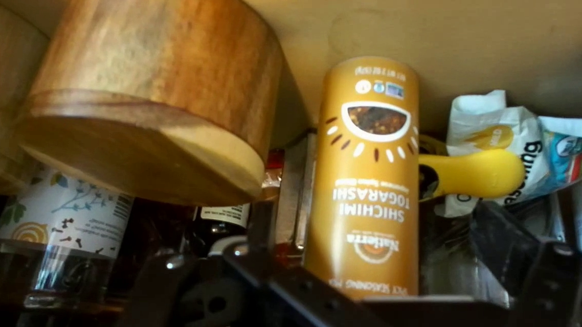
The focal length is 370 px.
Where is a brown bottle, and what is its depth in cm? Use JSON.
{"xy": [365, 178], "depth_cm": 15.1}
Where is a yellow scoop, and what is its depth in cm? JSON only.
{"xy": [472, 173], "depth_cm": 21.0}
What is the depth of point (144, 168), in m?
0.150
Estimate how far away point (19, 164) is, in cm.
17.3
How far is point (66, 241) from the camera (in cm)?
20.7
